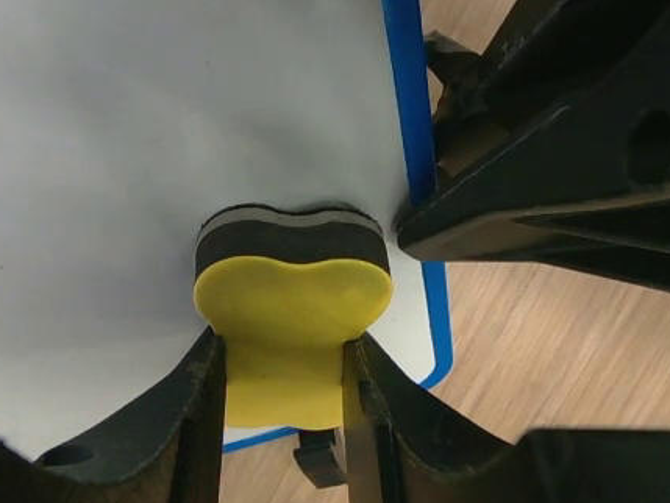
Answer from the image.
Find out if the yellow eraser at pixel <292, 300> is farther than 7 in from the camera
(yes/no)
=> No.
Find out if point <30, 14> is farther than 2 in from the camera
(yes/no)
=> Yes.
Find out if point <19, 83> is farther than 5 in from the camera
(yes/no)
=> No.
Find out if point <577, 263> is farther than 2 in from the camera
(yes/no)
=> Yes.
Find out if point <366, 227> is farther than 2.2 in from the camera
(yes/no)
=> Yes.
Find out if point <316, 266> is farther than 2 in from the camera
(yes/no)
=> Yes.
